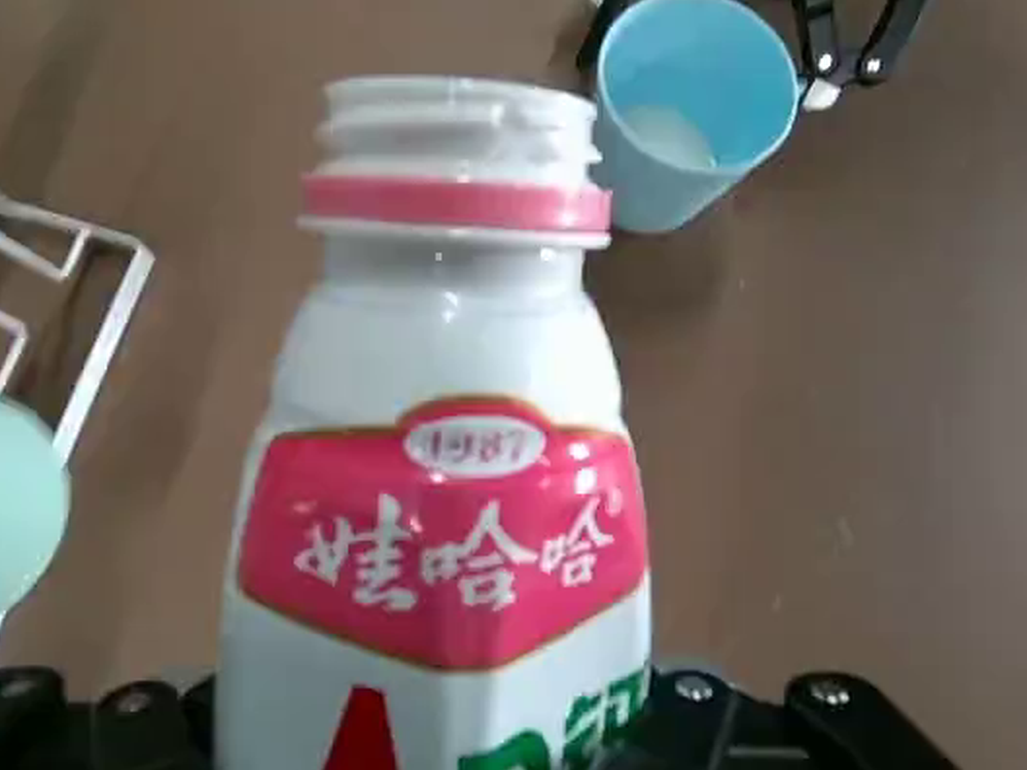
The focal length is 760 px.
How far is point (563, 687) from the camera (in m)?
0.084
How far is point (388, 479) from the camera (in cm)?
7.8
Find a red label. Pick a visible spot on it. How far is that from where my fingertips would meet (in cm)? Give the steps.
Where the fingertips would meet: pixel (467, 609), depth ≈ 15.6 cm
Red label: pixel (448, 529), depth ≈ 7.7 cm
Forward = object depth − fingertip depth = 7.7 − 15.6 = -7.9 cm
Right of the fingertips ≈ 0.2 cm
Down from the fingertips ≈ -3.4 cm
Straight-line distance = √(forward² + right² + down²) = √((-7.9)² + 0.2² + (-3.4)²) = 8.6 cm
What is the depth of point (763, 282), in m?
0.354
